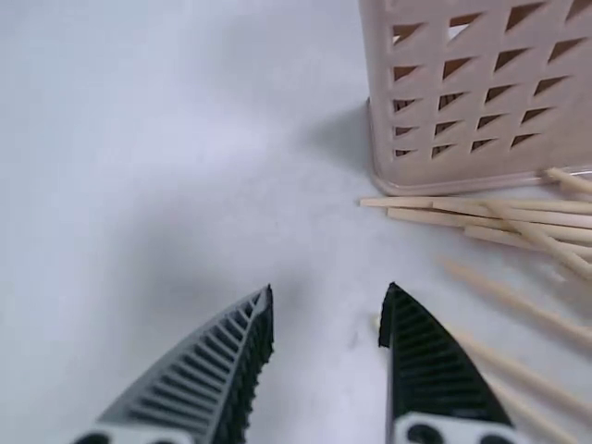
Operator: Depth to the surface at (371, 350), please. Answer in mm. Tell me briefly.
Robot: The surface at (371, 350) sits 174mm from the camera.
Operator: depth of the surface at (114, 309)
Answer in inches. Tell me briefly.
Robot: Seen from the camera, the surface at (114, 309) lies at a depth of 8.2in.
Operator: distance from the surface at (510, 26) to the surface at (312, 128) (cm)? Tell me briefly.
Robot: Between the surface at (510, 26) and the surface at (312, 128), the distance is 12.4cm.
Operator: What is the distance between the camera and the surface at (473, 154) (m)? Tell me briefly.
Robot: The depth of the surface at (473, 154) is 0.169m.
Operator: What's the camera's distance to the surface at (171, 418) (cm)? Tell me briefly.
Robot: The depth of the surface at (171, 418) is 8.0cm.
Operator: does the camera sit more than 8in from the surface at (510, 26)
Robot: No
